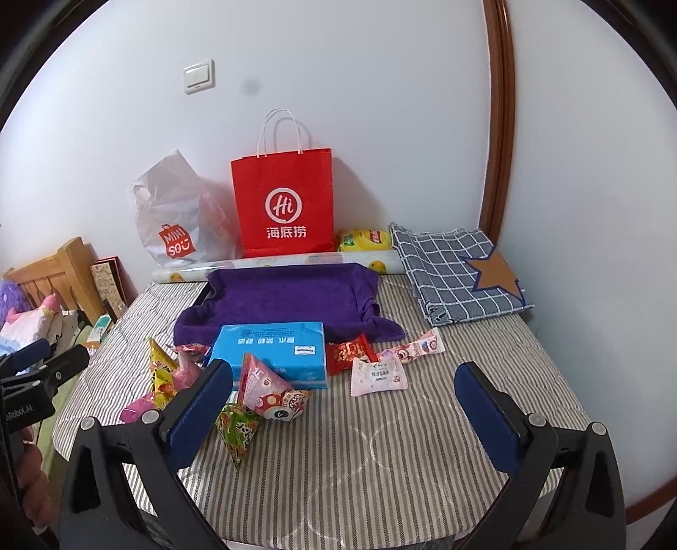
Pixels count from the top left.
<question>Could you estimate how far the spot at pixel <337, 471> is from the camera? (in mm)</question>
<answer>237</answer>
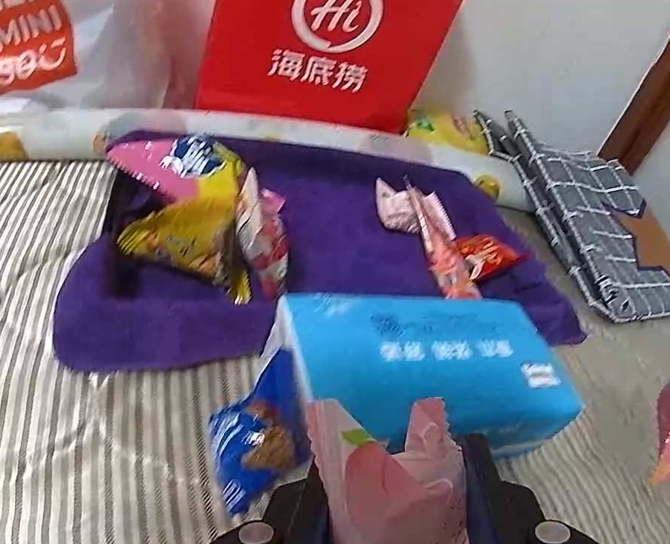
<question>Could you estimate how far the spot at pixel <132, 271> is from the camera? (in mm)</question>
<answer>272</answer>
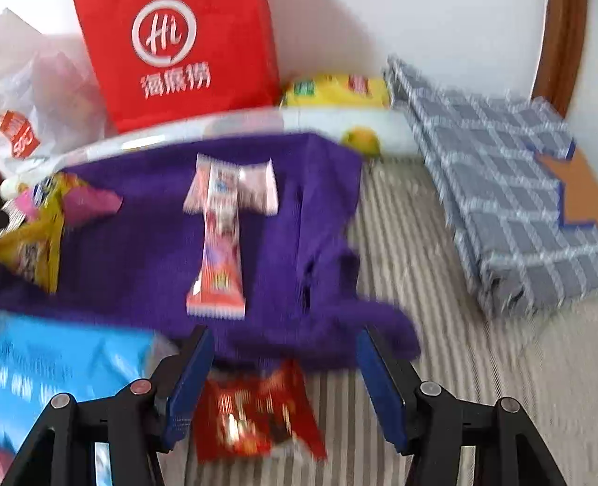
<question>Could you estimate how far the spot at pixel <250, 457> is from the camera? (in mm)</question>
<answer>120</answer>
